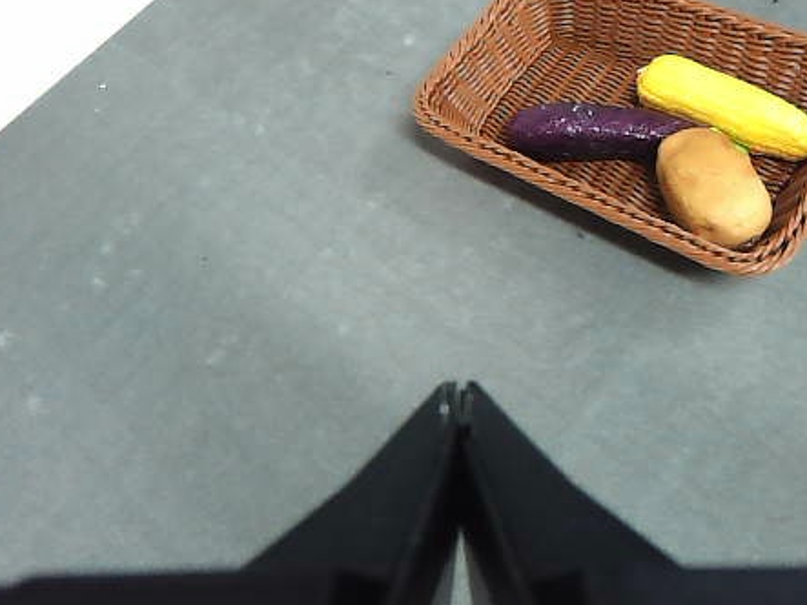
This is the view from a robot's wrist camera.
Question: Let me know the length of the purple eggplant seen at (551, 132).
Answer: 120 mm

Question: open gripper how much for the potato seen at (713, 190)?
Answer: 61 mm

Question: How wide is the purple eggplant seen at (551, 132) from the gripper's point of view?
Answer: 39 mm

